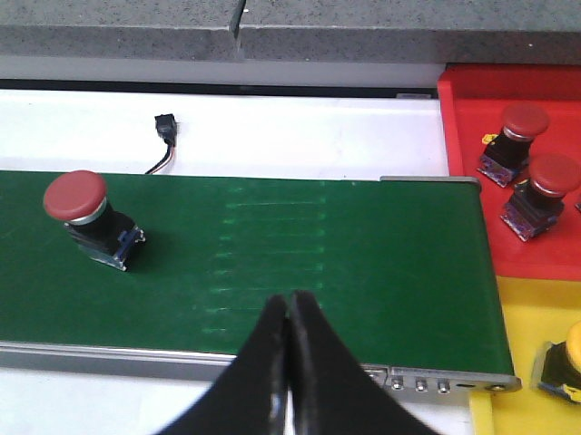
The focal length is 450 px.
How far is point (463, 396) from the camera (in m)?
0.32
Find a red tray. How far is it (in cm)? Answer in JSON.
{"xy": [475, 91], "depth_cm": 48.7}
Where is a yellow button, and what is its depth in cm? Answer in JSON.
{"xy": [574, 337], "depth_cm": 27.6}
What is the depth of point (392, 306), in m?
0.30
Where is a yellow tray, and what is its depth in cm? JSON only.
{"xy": [541, 308], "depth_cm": 36.0}
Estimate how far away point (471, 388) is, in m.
0.28
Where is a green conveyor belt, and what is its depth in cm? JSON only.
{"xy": [392, 256], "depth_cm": 32.4}
